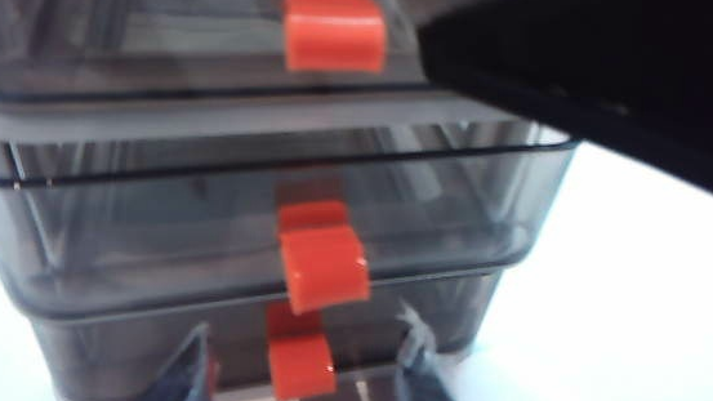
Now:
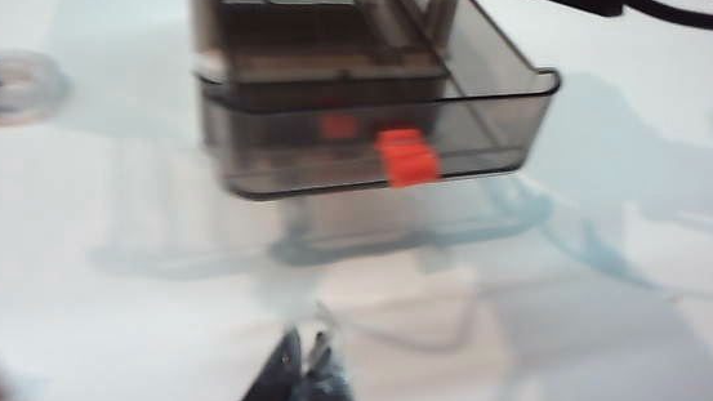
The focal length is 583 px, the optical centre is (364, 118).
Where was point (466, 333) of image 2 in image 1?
out of view
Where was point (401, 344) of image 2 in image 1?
out of view
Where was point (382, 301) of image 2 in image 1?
out of view
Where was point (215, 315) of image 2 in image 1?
out of view
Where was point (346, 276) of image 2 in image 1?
out of view
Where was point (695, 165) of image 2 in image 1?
out of view
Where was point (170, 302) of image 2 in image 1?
out of view
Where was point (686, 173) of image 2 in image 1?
out of view
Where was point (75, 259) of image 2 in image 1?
out of view
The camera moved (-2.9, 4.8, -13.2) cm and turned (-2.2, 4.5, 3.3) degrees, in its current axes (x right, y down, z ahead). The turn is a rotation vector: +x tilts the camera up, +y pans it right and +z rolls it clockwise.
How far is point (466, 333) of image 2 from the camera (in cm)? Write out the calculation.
Match in image 1: out of view, so can't triangulate
Depth by eye ≈ 24.6 cm
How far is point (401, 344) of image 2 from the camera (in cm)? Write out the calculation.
Match in image 1: out of view, so can't triangulate
Depth by eye ≈ 23.8 cm
